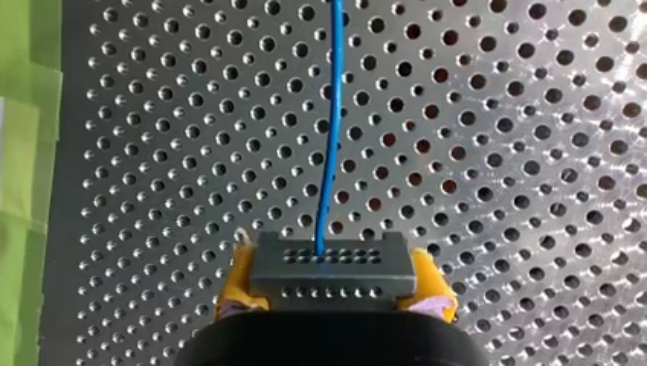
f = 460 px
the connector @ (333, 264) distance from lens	11.6cm
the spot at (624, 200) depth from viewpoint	25.3cm
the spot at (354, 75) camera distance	26.3cm
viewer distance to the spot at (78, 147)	30.5cm
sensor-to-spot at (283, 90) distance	27.2cm
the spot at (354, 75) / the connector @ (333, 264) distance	17.1cm
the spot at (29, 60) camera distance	29.7cm
